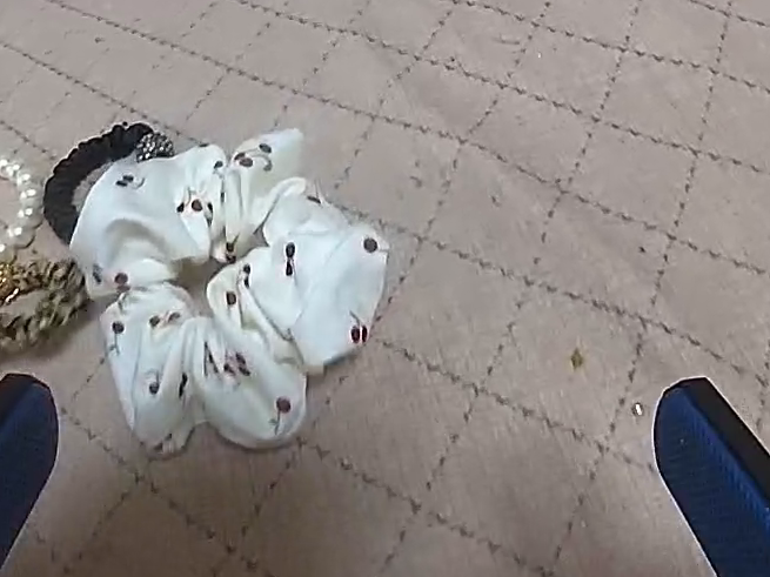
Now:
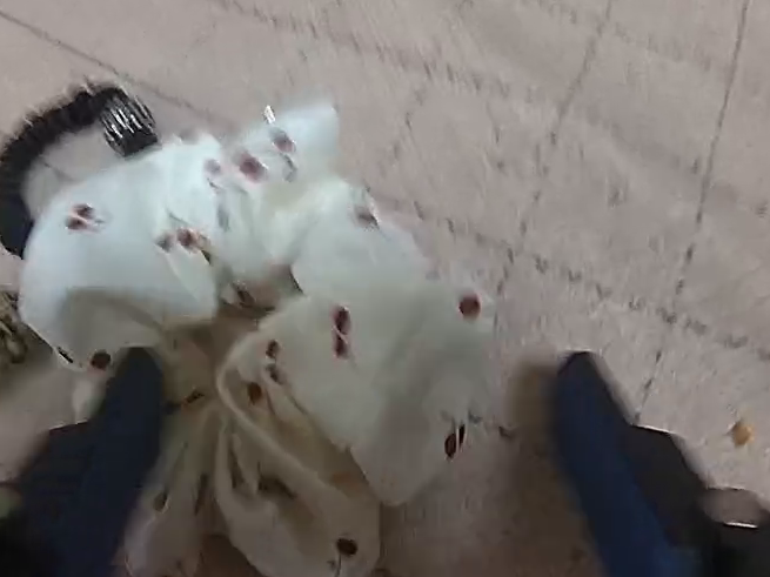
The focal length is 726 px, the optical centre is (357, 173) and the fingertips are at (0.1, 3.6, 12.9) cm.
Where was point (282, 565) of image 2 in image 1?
[239, 426]
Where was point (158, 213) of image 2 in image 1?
[178, 188]
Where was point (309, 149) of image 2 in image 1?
[281, 153]
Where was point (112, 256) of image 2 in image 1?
[143, 204]
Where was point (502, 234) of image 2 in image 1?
[415, 227]
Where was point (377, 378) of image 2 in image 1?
[308, 285]
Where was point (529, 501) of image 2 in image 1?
[423, 397]
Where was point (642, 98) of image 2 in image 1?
[526, 135]
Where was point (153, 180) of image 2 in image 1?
[175, 170]
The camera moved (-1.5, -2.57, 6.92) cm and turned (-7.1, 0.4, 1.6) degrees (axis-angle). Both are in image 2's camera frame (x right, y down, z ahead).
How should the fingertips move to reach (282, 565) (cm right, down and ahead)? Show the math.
In image 1: (239, 426)
Lens distortion: too large to triangulate
Depth by eye: about 11.0 cm
Right of the camera: about -1.3 cm
Down from the camera: about 6.7 cm
Offset = (right, down, depth) - fingertips = (-1.3, 6.7, 11.0) - (0.1, 3.6, 12.9) = (-1.4, 3.1, -1.9) cm
Between the fingers? no
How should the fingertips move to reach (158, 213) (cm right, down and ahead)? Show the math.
In image 1: (178, 188)
Lens distortion: small
Without the rotation = (178, 188) rotated by (7.1, -0.4, -1.6) degrees = (171, 103)
Shift in y = 103 - 213 = -110 px
Pixels from centre = 103 - 173 = -70 px
Depth = (focal length * move down - pixels from centre * move ahead) / shift = (726 * (-2.57) - (-70) * 6.92) / (-110) = (-1865.82 - (-484.4)) / (-110) = -1381.42 / (-110) = 12.6 cm
Right of the camera = (x - centre x) * depth / focal length = (158 - 357) * 12.6 / 726 = -3.5 cm
Down from the camera = (y - centre y) * depth / focal length = (213 - 173) * 12.6 / 726 = 0.7 cm
Offset = (right, down, depth) - fingertips = (-3.5, 0.7, 12.6) - (0.1, 3.6, 12.9) = (-3.6, -2.9, -0.3) cm
Between the fingers? no
